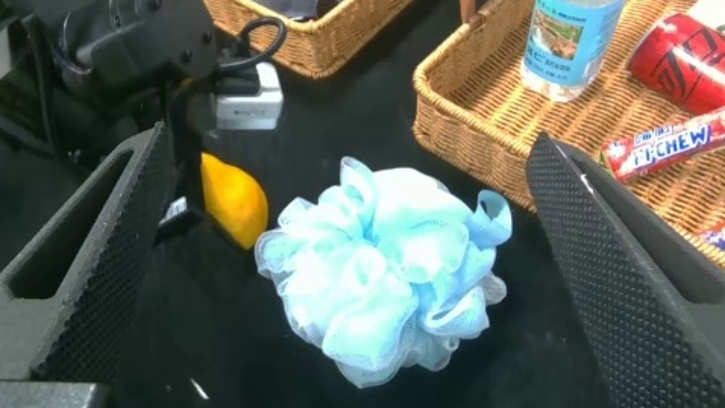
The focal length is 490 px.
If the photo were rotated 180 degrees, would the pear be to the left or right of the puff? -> right
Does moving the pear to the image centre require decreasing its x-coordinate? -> no
